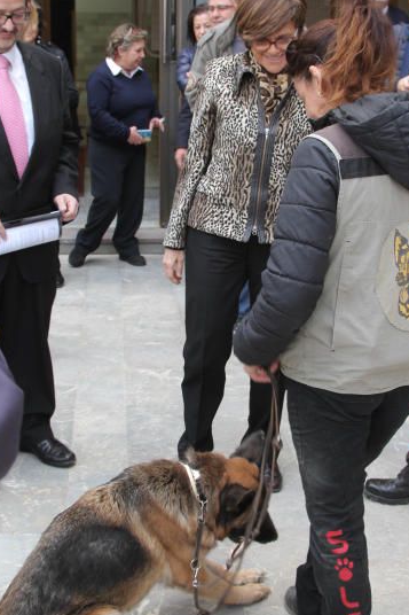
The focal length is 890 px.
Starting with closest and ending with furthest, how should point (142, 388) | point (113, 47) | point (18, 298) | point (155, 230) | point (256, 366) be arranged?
1. point (256, 366)
2. point (18, 298)
3. point (142, 388)
4. point (113, 47)
5. point (155, 230)

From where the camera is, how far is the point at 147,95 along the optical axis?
24.2 feet

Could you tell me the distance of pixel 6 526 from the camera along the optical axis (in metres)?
3.62

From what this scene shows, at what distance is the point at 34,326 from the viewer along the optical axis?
4.08 meters

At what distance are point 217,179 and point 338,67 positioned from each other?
127 cm

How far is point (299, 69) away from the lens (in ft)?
8.25

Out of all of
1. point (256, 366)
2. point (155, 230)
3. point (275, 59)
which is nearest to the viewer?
point (256, 366)

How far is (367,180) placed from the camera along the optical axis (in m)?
2.26

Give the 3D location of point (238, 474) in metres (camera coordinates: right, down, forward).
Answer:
(0.11, 0.52, 2.80)

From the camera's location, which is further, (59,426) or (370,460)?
(59,426)

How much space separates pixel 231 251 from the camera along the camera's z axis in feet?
11.9

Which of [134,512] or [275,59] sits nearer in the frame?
[134,512]

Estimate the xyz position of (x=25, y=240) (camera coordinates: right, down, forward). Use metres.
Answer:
(-0.75, -0.28, 3.75)

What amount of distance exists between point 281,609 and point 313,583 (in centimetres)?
29

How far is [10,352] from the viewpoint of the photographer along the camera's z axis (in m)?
4.10

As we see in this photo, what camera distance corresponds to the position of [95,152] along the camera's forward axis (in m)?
7.35

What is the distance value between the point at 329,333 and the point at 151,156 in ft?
40.8

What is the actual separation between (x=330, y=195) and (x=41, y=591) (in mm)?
1365

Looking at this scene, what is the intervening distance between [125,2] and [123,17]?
0.36 meters

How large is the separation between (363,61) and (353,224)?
1.43ft

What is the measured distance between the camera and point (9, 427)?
130cm

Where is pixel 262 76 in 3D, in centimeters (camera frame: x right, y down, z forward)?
(23, -89, 342)

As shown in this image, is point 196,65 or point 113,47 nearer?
point 196,65
